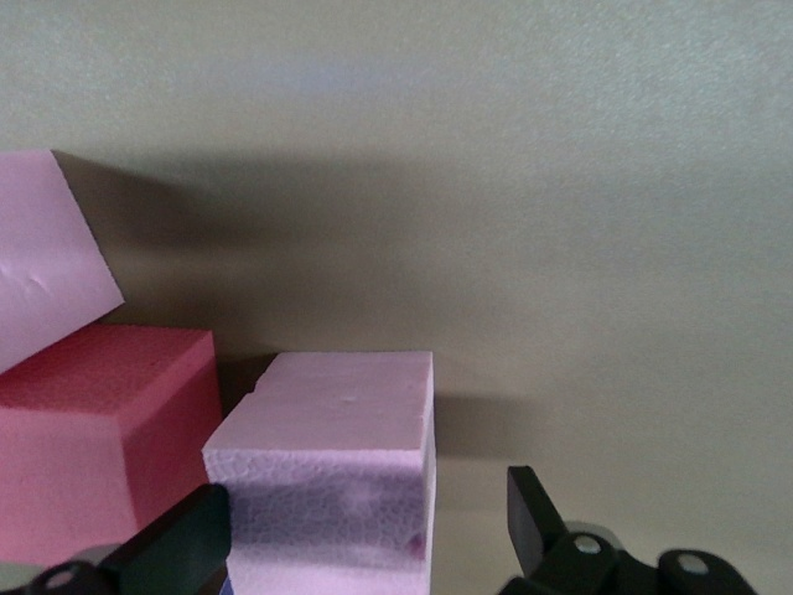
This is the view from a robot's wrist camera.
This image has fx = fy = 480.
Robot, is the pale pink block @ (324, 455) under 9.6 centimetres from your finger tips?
Yes.
